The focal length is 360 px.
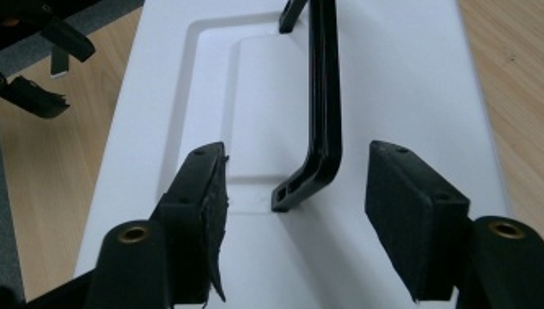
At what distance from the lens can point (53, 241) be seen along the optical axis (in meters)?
0.319

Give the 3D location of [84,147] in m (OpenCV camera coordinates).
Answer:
(-0.190, -0.007, 0.356)

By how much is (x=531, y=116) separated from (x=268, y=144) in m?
0.251

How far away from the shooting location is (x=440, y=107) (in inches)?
6.07

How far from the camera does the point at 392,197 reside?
8.5 centimetres

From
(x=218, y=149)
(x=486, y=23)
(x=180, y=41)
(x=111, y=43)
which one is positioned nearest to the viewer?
(x=218, y=149)

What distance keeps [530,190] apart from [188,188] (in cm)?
28.5

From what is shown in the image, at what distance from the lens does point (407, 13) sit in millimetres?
179

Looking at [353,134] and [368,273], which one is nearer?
[368,273]

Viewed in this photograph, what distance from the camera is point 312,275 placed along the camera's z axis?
0.449 feet

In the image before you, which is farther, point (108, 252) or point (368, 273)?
point (368, 273)

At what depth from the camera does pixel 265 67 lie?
18.4 centimetres

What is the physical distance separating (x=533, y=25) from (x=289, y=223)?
0.332 meters

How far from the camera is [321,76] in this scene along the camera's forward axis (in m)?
0.125

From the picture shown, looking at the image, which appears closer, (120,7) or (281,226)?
(281,226)

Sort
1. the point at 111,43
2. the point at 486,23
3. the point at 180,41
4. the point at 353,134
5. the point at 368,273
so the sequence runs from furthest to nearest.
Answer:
the point at 111,43 → the point at 486,23 → the point at 180,41 → the point at 353,134 → the point at 368,273

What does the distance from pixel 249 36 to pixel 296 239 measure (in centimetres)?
11.6

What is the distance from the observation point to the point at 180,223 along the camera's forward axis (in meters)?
0.072

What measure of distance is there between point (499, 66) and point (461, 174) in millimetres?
233

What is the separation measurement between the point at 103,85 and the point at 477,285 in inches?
15.87

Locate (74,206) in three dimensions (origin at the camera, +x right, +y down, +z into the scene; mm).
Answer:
(-185, 49, 330)

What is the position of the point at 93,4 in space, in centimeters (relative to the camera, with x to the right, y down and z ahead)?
(-80.3, -67.8, 156.1)

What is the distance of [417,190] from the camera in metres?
0.075
